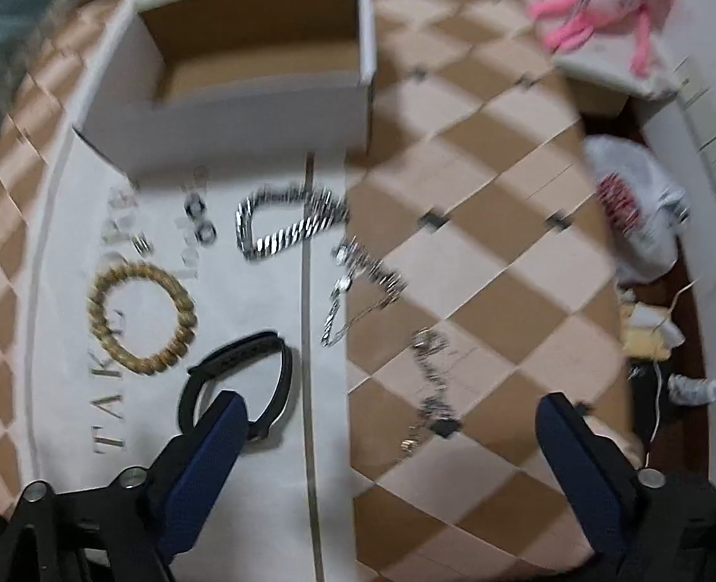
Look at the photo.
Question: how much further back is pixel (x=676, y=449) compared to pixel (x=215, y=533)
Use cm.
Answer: Estimated 37.6cm.

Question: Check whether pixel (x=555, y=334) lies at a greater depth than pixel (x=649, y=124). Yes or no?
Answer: No.

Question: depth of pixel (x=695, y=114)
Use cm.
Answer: Close to 47.3cm.

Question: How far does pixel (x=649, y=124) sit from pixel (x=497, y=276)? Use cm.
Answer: Roughly 77.1cm in a straight line.

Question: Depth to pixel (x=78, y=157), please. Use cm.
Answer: Looks like 25.3cm.

